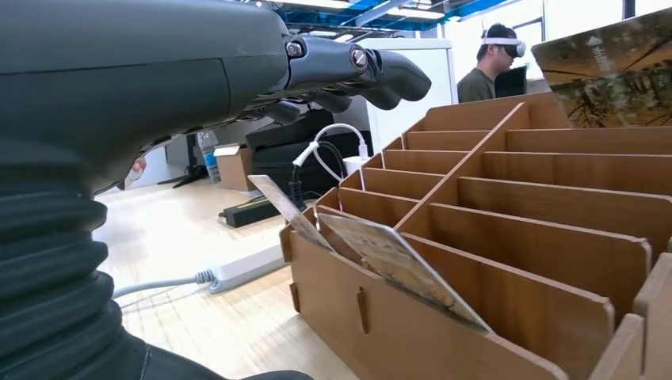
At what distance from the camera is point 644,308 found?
3.55 inches

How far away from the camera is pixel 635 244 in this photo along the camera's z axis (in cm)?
10.6

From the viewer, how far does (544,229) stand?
0.130 metres

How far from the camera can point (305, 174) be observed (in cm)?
67.0

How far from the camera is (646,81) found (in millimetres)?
134

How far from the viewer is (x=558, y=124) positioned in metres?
0.207

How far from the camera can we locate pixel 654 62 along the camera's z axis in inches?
5.04
